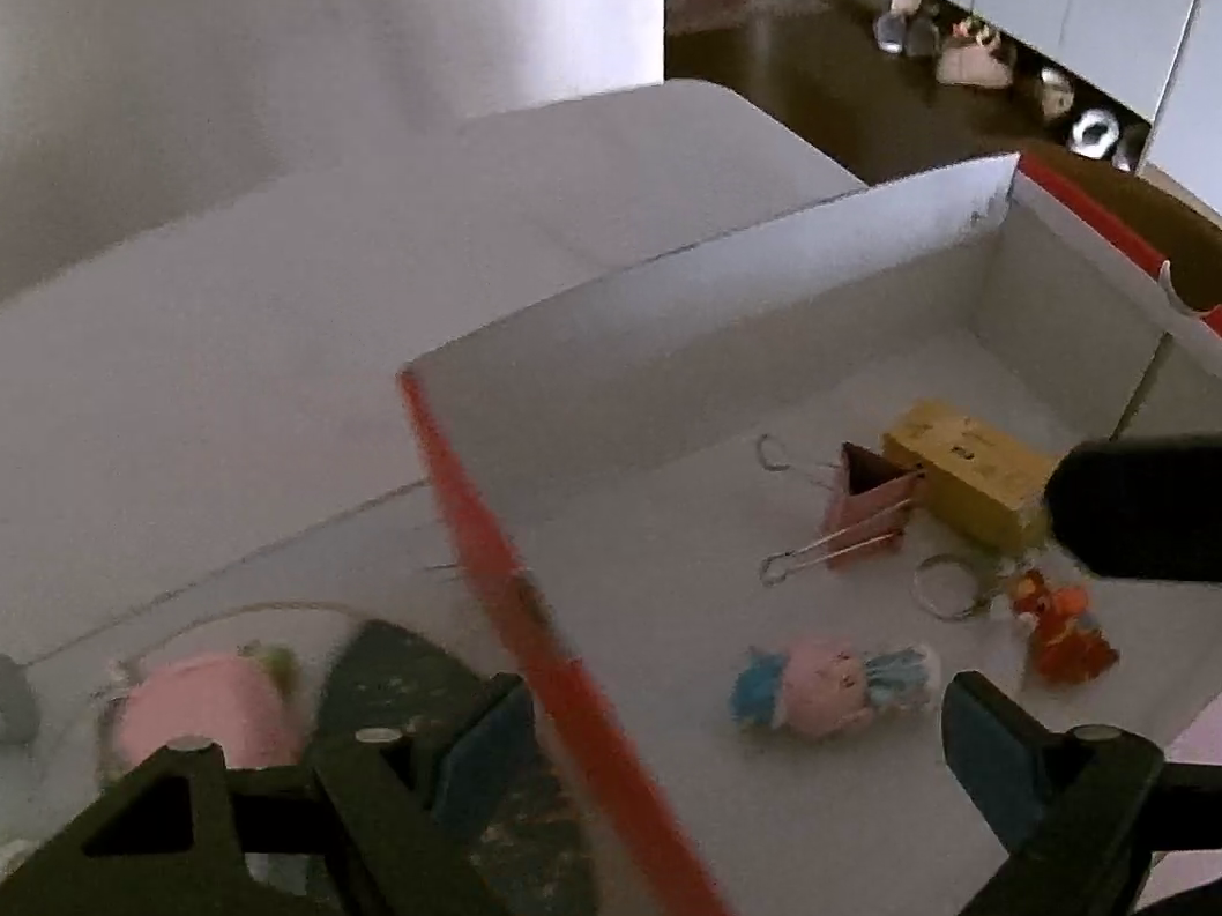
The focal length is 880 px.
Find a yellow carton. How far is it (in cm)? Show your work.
Location: (969, 470)
Edges: (946, 526), (994, 428)
Apparent size = sqrt((994 - 946)**2 + (526 - 428)**2) = 109 px
Actual size ~ 4.3 cm
Depth = focal length * actual size / apparent size = 880 * 4.3 / 109 = 34.7 cm
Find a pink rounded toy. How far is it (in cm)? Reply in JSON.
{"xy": [207, 719], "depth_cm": 24.6}
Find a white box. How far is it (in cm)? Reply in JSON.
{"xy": [992, 280], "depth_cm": 39.6}
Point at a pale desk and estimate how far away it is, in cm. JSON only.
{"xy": [172, 360], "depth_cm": 39.5}
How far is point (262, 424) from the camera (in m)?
0.372
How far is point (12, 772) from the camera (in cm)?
25.6
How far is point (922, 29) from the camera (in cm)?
221.5
